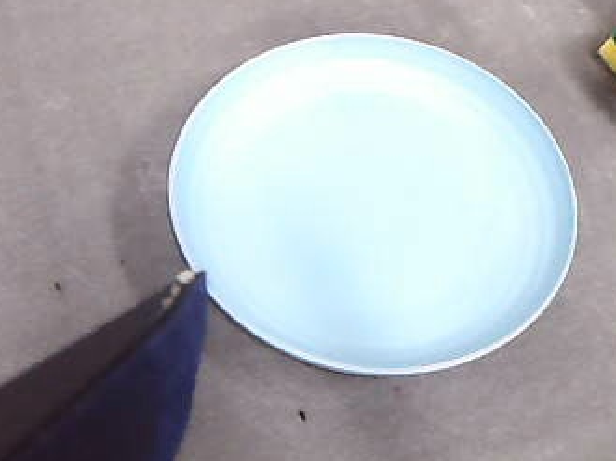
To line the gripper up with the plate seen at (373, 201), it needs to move two centimetres left.
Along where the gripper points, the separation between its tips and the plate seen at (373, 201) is twenty-eight centimetres.
